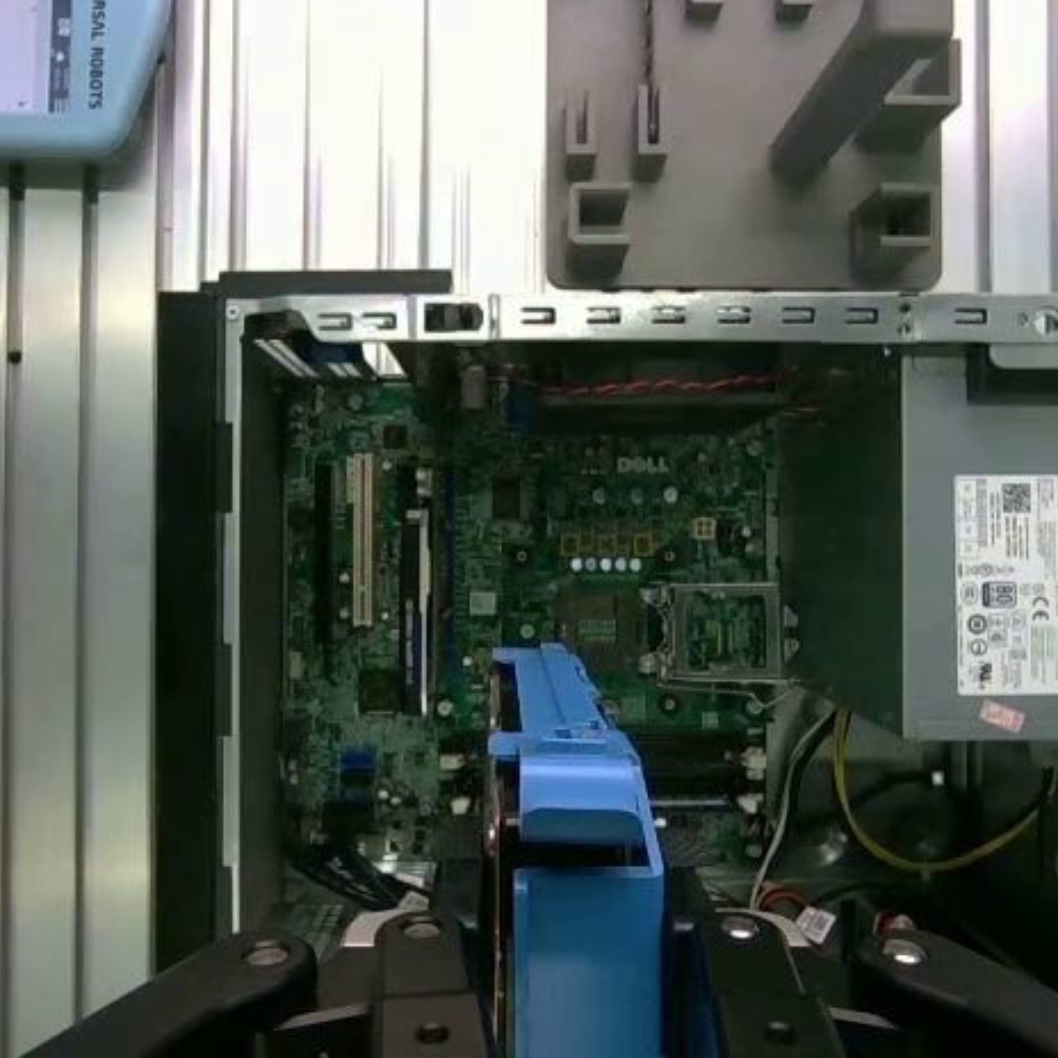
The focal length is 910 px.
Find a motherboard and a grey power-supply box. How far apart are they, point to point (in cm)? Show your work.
Motherboard: at (534, 536), depth: about 45.9 cm
Grey power-supply box: at (1002, 557), depth: about 31.8 cm
Difference across the image: about 16.1 cm
Depth difference = 45.9 - 31.8 = 14.1 cm
Distance = sqrt(difference across the image^2 + depth difference^2) = sqrt(16.1^2 + 14.1^2) = 21.4 cm
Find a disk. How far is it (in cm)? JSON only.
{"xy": [580, 831], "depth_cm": 12.9}
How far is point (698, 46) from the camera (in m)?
0.475
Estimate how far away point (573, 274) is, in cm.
47.5
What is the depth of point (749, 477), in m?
0.459
